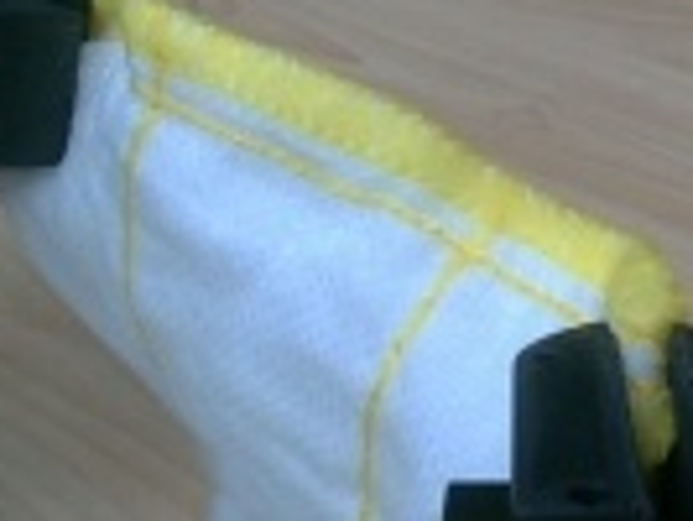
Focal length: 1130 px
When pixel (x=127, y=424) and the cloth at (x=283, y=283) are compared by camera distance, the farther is pixel (x=127, y=424).
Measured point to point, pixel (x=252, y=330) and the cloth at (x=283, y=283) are 0.8 cm apart.
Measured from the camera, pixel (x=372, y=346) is 11.5 cm away.
